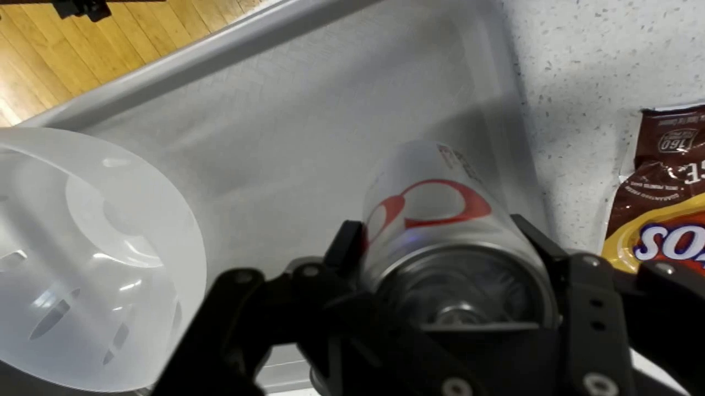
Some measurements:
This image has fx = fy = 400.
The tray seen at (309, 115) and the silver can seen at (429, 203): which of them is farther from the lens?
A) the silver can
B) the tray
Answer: B)
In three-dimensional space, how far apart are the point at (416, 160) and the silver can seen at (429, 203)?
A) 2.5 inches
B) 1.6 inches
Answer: B)
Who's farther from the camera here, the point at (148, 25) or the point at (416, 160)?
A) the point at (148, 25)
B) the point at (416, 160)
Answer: A)
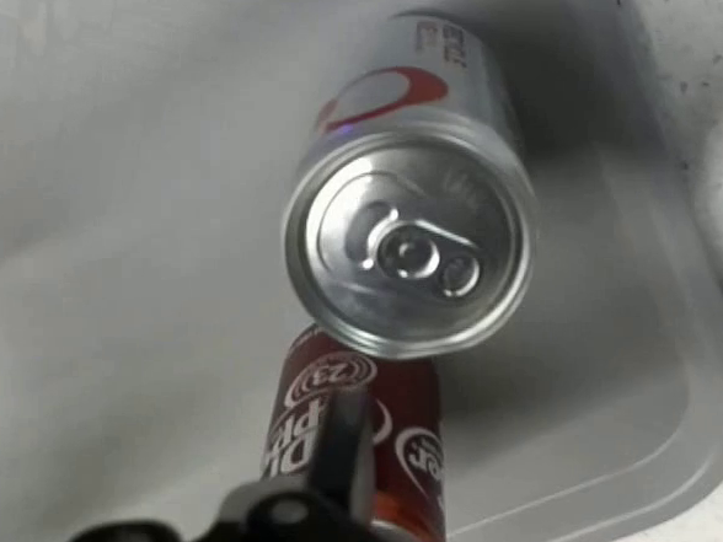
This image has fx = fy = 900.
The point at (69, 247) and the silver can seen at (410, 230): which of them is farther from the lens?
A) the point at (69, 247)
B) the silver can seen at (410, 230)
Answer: A)
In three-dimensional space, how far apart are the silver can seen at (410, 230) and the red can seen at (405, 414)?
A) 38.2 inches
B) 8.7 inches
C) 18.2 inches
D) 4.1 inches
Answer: D)
